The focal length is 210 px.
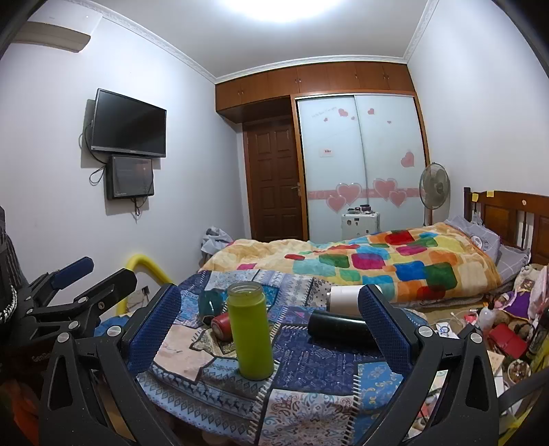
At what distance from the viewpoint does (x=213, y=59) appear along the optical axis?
1.83m

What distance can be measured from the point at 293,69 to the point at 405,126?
148.8 cm

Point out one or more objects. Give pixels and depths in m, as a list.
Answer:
- black cup (340, 331): 0.372 m
- white cup (345, 299): 0.460 m

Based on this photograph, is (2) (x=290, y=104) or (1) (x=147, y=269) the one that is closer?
(1) (x=147, y=269)

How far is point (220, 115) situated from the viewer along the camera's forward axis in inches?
100.80

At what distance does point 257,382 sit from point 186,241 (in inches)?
70.20

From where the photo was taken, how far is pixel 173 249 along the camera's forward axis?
5.639 feet

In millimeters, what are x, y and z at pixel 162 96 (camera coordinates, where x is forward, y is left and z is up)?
(1488, 965, 1197)

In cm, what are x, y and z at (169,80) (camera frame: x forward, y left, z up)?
(153.2, 96.3, 143.0)

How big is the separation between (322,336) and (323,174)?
2104 millimetres

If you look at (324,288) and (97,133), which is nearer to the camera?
(324,288)

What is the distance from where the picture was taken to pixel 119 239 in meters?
1.18

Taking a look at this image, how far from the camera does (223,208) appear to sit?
2650 mm

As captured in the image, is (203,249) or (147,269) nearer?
(147,269)

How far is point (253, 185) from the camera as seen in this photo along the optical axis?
10.382ft

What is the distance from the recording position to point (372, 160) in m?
2.05

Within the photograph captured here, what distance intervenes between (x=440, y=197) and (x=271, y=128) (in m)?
2.44

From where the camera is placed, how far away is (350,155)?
2131 millimetres
